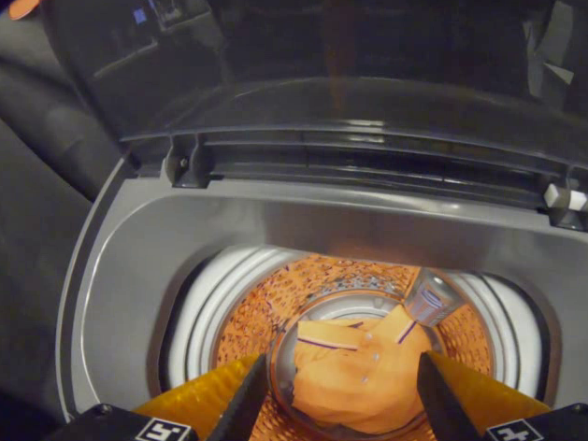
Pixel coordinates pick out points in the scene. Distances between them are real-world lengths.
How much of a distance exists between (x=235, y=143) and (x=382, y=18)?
0.112 m

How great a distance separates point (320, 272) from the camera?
212mm

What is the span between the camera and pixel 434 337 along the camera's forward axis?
170 millimetres

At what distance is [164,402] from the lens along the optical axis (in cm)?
9.0

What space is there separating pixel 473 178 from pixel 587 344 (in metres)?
0.137

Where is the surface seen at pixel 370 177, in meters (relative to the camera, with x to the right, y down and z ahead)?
(0.040, -0.027, 0.157)

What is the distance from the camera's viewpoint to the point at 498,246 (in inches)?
5.38

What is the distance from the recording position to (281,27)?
102mm

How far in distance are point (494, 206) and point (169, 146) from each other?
204mm

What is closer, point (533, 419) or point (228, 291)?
point (533, 419)

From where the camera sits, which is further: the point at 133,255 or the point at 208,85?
the point at 133,255

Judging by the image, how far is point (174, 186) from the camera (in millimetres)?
186

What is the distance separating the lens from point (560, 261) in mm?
119

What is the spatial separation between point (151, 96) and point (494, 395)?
245 millimetres

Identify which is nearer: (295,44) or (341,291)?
(295,44)

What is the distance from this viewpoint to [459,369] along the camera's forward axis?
0.106 meters

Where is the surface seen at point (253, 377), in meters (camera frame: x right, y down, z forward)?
(-0.022, 0.083, 0.123)

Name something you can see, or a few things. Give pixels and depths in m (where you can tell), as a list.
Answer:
- washing machine (135, 275): 0.190 m
- orange shirt (358, 378)
